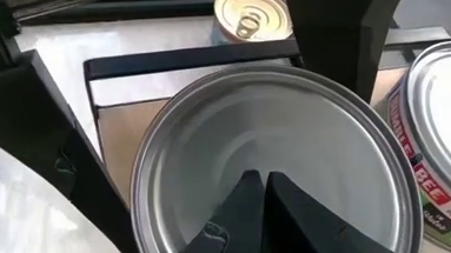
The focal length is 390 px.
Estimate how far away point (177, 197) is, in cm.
10.5
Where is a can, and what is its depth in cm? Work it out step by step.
Location: (264, 119)
Edges: (133, 171), (407, 160)
Size in the image = √((407 − 133)² + (171 − 160)²) = 274 px
True size ≈ 8.1 cm
Depth = focal length × true size / size in the image = 390 × 8.1 / 274 = 11.5 cm
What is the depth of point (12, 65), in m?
0.07
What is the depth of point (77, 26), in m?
0.38
